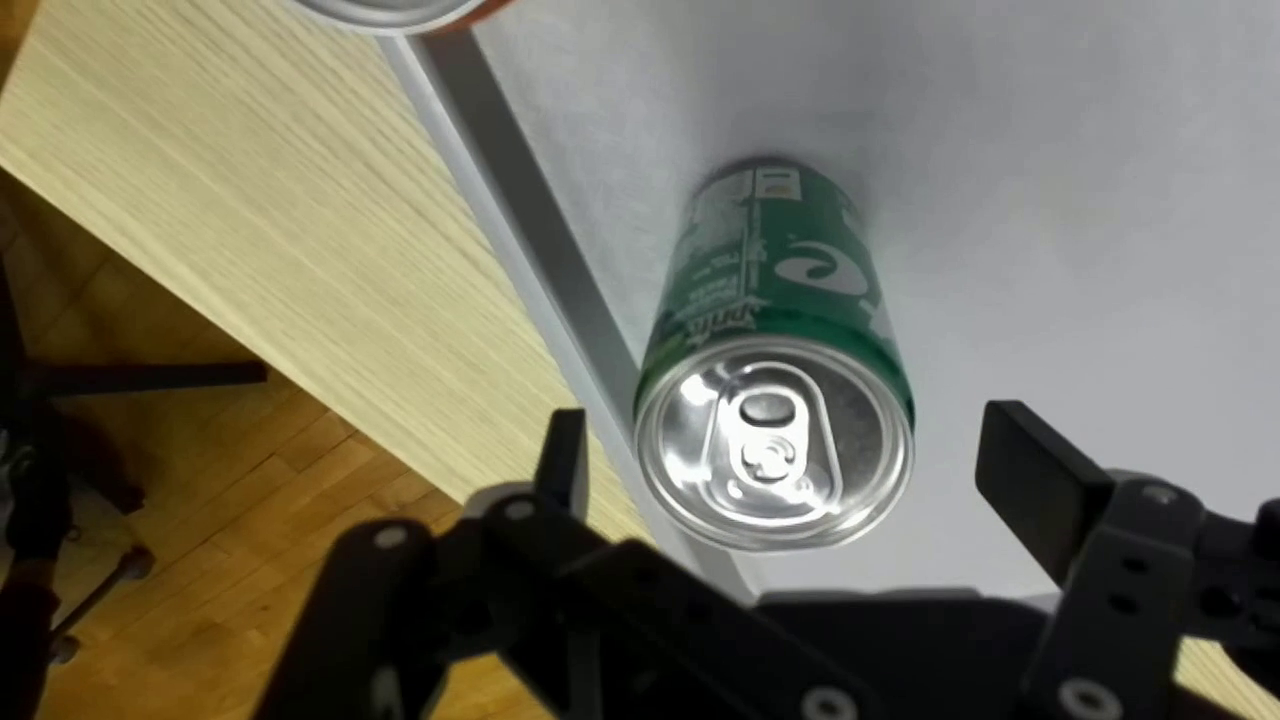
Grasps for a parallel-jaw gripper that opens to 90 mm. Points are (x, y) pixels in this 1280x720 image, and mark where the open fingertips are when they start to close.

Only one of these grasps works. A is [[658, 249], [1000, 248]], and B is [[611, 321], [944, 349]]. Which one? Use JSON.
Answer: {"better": "B", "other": "slips"}

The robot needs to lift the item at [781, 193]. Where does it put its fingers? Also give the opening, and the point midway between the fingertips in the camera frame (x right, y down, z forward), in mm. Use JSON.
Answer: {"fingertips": [[606, 369], [947, 368]], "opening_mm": 76, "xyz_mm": [28, 4, 165]}

